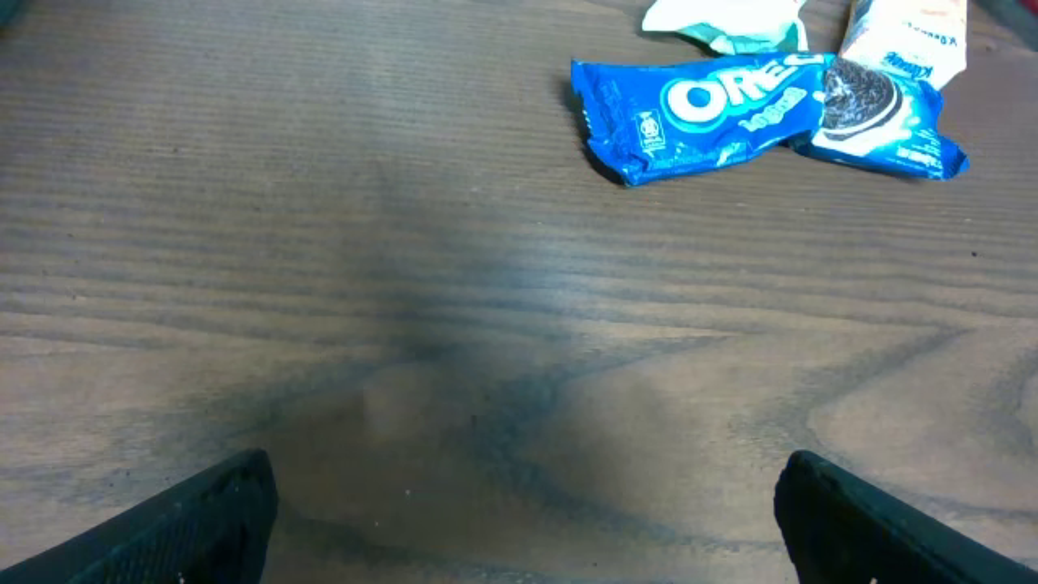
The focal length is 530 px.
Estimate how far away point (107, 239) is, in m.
0.178
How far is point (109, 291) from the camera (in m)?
0.171
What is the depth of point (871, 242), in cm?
23.9
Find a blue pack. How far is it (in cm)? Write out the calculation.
Position in the image: (686, 119)
Endpoints: (587, 123), (822, 114)
Span in the image = sqrt((822 - 587)**2 + (123 - 114)**2) = 235 px
Real span ~ 10.4 cm
Depth = focal length * real span / span in the image = 530 * 10.4 / 235 = 23.5 cm
